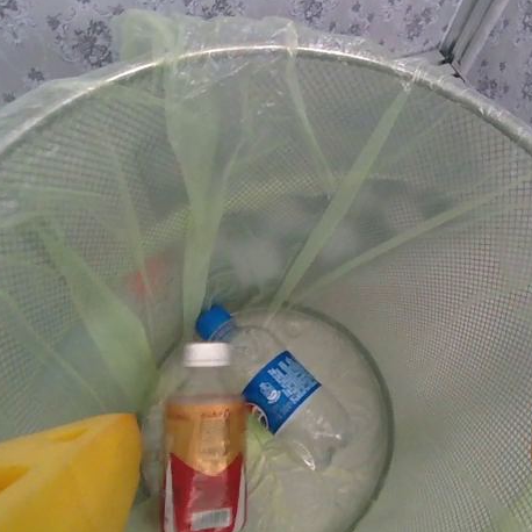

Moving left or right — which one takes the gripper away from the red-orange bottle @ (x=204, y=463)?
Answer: right
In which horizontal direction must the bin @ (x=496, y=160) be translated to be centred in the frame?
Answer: left
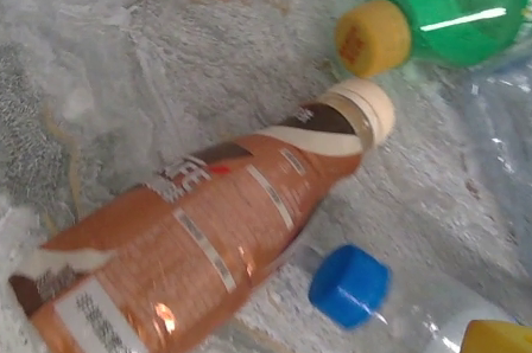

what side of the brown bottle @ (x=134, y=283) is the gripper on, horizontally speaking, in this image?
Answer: right
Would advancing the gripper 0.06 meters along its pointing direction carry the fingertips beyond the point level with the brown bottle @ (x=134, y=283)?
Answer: yes
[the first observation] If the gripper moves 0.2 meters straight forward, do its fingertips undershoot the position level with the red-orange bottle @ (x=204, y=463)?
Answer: no
